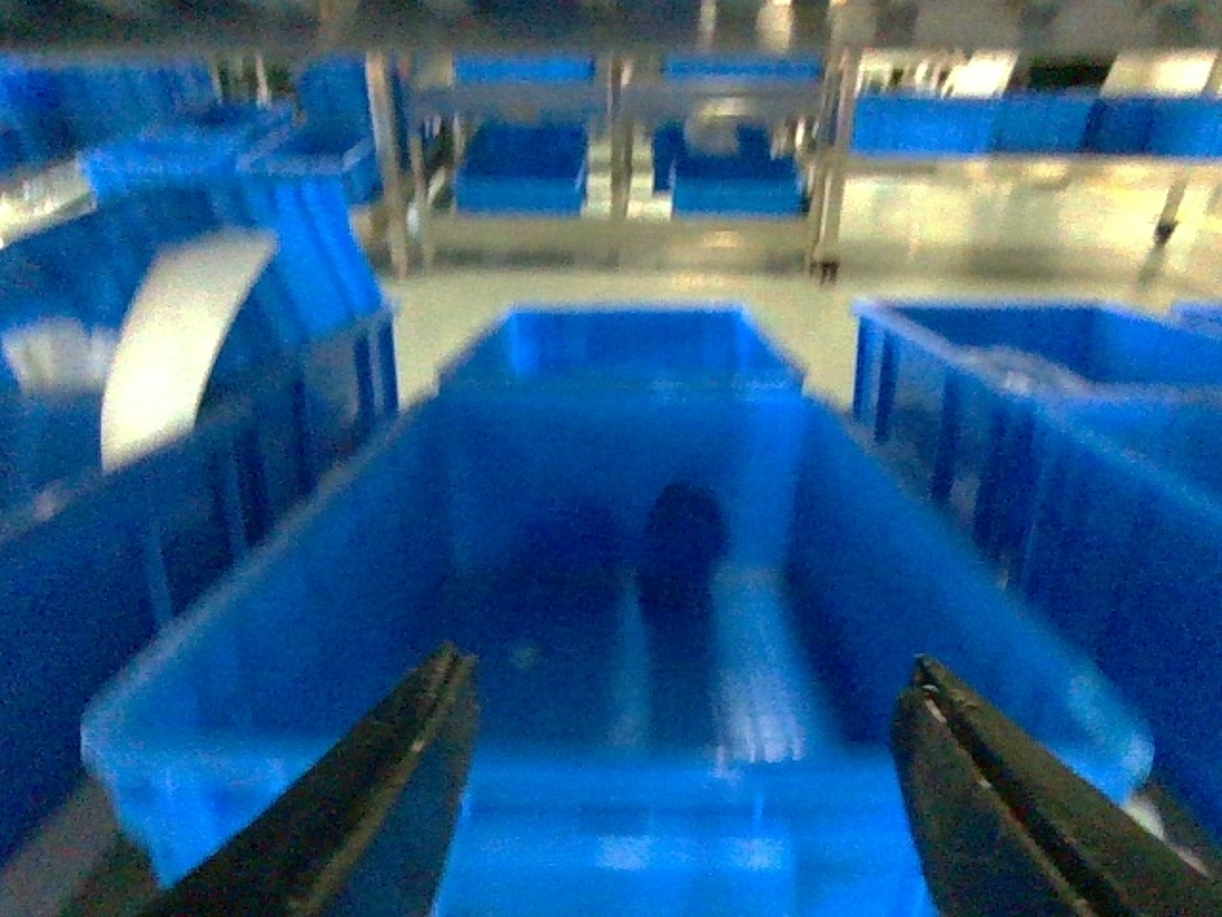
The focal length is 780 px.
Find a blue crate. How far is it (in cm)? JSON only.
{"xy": [697, 826], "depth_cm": 21.4}
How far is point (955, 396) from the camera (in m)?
0.698
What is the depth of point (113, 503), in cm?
43.0
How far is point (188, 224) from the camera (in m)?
0.623
